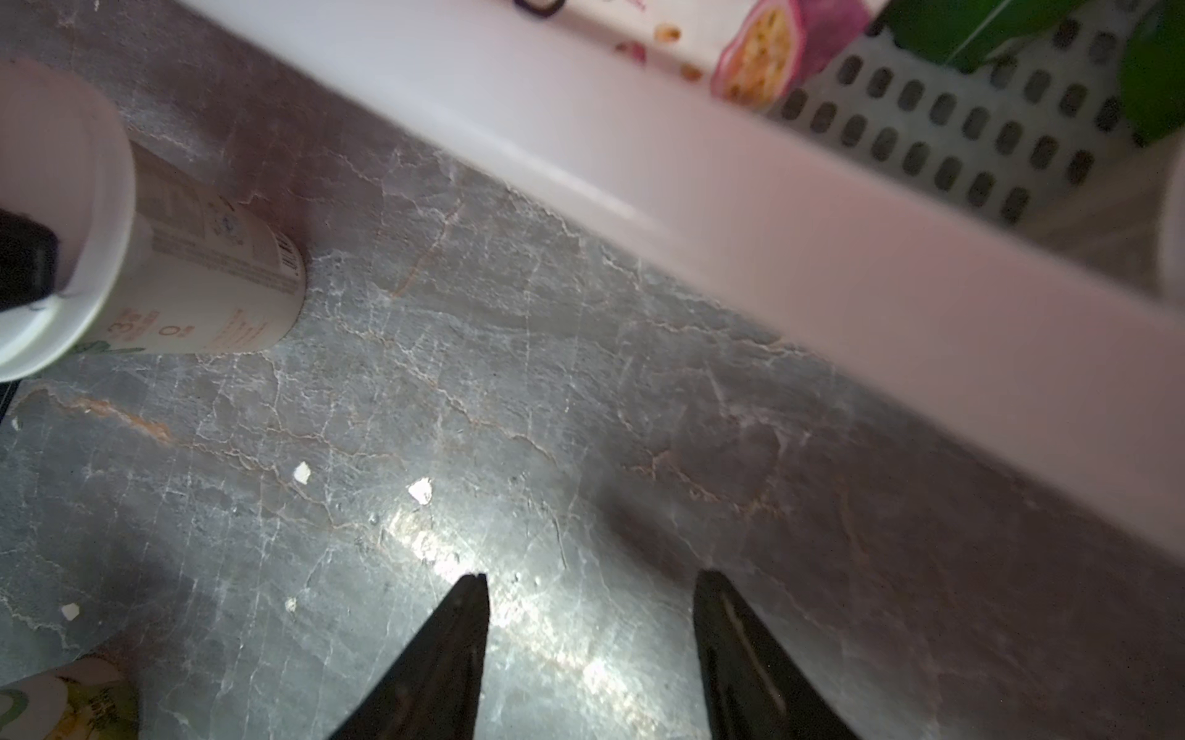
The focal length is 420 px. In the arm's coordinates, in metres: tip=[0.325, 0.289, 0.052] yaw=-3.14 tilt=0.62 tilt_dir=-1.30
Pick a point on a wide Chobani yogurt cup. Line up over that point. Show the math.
Wide Chobani yogurt cup: at (179, 275)
Spot straight below the gripper: (610, 547)
Error right in the image ≈ -0.114 m
Error up in the image ≈ 0.073 m
Image right, in the arm's axes = (cos(yaw), sin(yaw)) = (cos(-3.14), sin(-3.14)) = (-1.000, -0.002)
Image up, in the arm's axes = (-sin(yaw), cos(yaw)) = (0.002, -1.000)
Move = error right × image right + error up × image up = -0.114 × (-1.000, -0.002) + 0.073 × (0.002, -1.000) = (0.114, -0.073) m
New position = tip + move = (0.325, 0.289) + (0.114, -0.073) = (0.439, 0.216) m
Distance to move = √(0.114² + (-0.073)²) = 0.135 m
Already lined up (within 0.02 m)? 0.135 ≥ 0.02, so no
